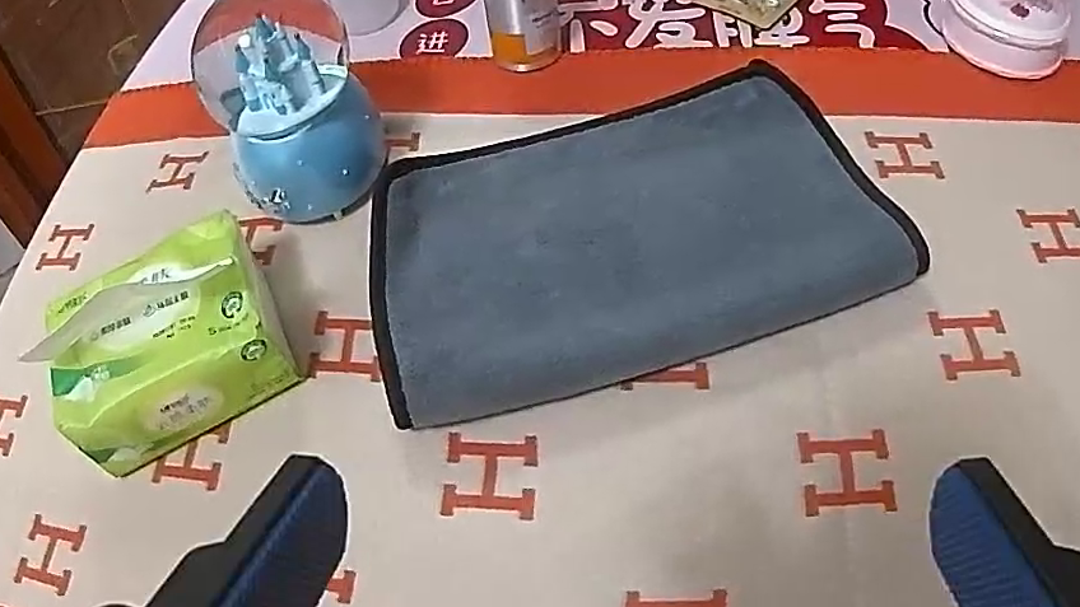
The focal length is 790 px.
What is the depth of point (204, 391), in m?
0.35
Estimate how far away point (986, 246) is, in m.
0.44
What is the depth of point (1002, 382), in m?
0.38
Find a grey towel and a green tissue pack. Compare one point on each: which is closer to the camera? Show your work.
Grey towel: pixel (701, 222), depth ≈ 44.1 cm
Green tissue pack: pixel (163, 348), depth ≈ 34.3 cm
Comparison: 34.3 < 44.1
Answer: green tissue pack
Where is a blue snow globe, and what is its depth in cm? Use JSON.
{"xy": [269, 60], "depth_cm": 41.0}
